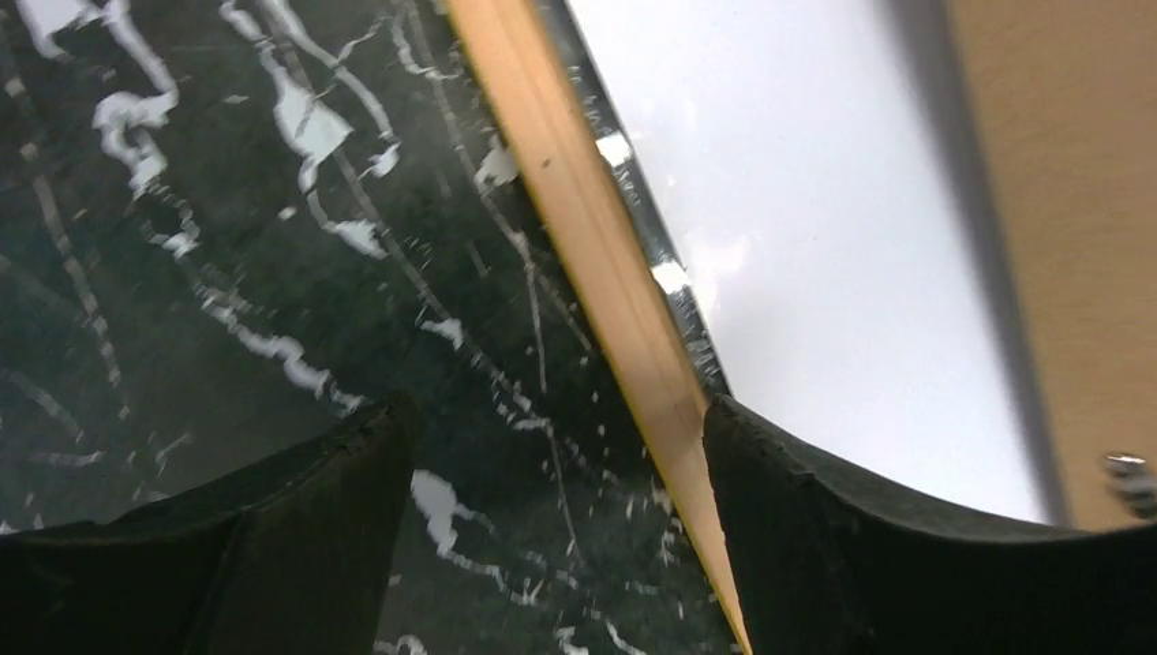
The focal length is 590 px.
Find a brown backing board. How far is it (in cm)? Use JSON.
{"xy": [512, 55], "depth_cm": 14.3}
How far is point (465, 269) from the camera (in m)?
0.159
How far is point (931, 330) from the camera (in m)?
0.173
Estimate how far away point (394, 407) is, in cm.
13.5
